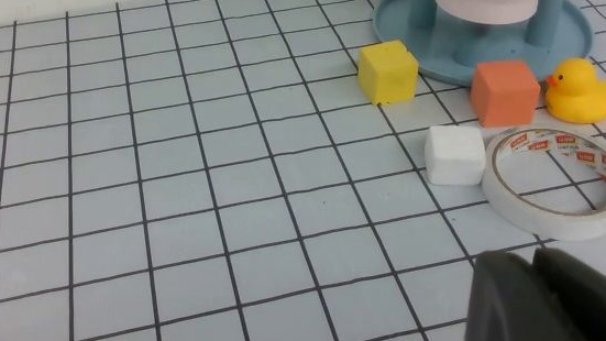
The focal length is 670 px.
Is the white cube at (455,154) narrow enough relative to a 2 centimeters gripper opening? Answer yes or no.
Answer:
No.
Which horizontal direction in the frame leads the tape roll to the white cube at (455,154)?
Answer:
Left.
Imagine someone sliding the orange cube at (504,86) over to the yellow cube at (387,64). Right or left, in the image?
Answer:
Left.
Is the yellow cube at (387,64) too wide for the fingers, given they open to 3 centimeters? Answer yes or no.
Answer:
Yes.
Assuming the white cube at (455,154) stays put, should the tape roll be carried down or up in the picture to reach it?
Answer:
Up.
